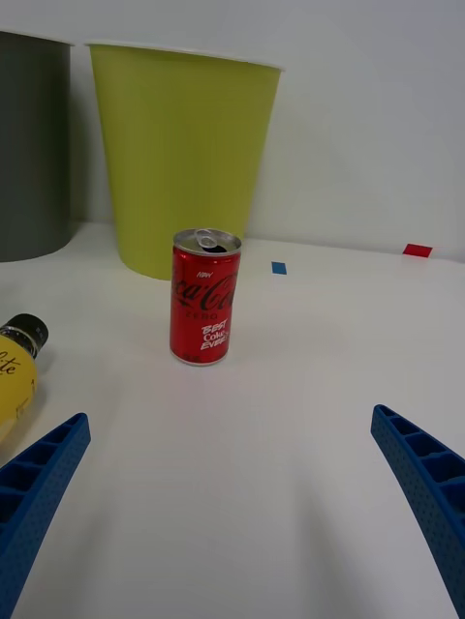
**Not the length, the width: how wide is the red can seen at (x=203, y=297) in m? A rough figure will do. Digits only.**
0.05

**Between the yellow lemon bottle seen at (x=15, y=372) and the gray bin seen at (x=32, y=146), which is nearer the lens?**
yellow lemon bottle

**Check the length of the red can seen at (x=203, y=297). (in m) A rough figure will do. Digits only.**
0.11

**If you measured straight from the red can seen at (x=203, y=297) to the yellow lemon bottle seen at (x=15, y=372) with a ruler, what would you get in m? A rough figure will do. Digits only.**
0.13

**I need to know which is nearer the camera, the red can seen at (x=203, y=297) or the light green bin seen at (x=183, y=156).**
red can

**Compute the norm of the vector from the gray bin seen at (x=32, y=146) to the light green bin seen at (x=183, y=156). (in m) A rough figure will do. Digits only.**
0.17

